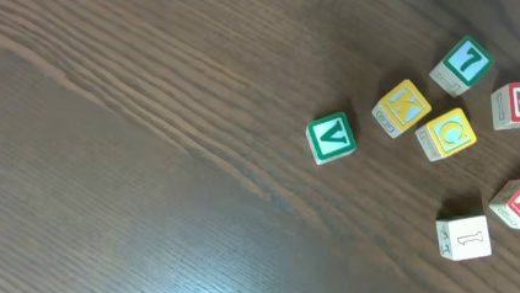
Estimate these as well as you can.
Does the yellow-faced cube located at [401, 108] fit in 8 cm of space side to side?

yes

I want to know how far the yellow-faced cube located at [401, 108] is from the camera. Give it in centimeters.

Maybe 30.3 cm.

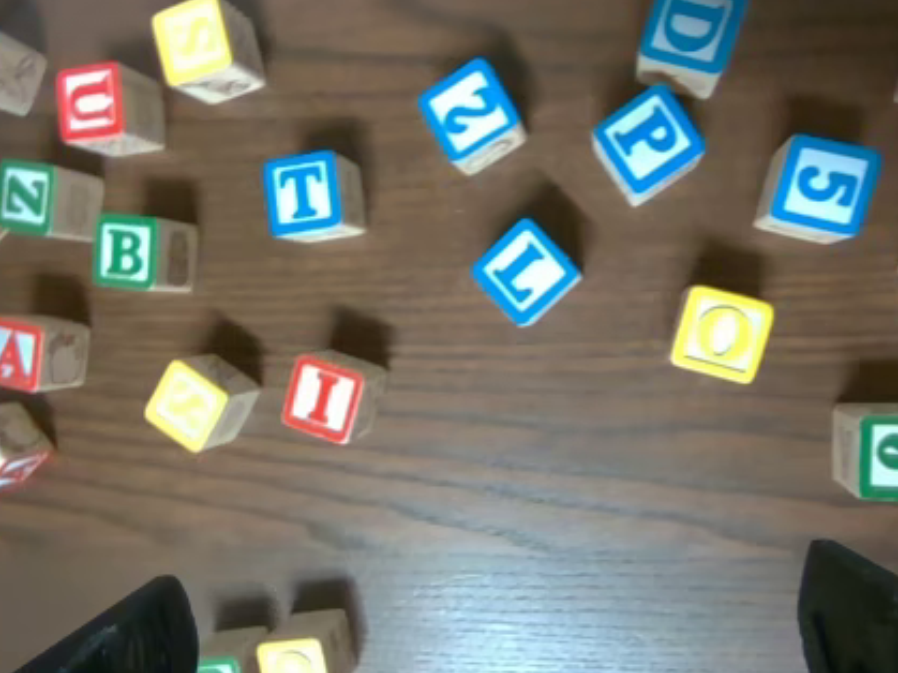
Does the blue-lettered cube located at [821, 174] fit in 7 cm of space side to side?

yes

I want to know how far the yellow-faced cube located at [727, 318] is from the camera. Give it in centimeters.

Maybe 24.9 cm.

